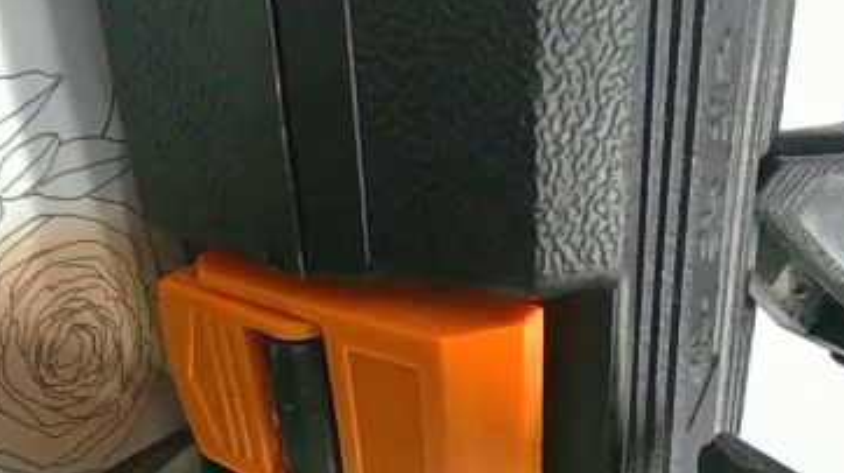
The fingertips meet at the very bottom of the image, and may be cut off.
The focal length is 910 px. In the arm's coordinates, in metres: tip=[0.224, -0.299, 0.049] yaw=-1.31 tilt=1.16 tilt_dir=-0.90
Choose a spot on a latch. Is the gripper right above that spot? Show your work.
Latch: pixel (364, 420)
Spot straight below the gripper: (450, 452)
Offset right in the picture ≈ -0.032 m
Offset up in the picture ≈ 0.027 m
Picture right, in the arm's axes = (cos(yaw), sin(yaw)) = (cos(-1.31), sin(-1.31)) = (0.258, -0.966)
Picture up, in the arm's axes = (-sin(yaw), cos(yaw)) = (0.966, 0.258)
Move = offset right * picture right + offset up * picture up = -0.032 * (0.258, -0.966) + 0.027 * (0.966, 0.258) = (0.018, 0.038) m
Target = tip + move = (0.224, -0.299) + (0.018, 0.038) = (0.242, -0.261) m
Distance to move = sqrt(0.018^2 + 0.038^2) = 0.042 m
Lined up (within 0.02 m)? 0.042 >= 0.02, so no
